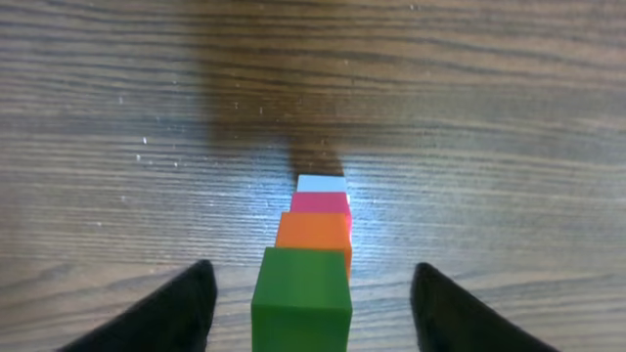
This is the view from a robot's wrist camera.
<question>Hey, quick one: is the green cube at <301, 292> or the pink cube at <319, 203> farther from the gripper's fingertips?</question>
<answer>The pink cube.</answer>
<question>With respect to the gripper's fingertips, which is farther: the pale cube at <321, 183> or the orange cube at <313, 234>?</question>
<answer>The pale cube.</answer>
